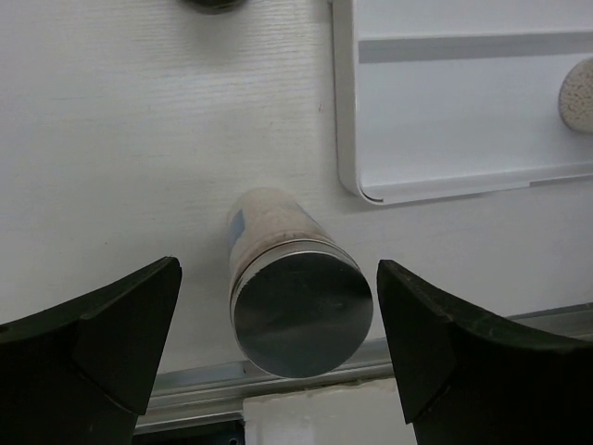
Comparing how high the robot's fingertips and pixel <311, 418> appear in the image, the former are higher.
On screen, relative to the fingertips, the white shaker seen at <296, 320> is lower.
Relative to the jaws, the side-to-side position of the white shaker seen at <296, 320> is 8 millimeters right.
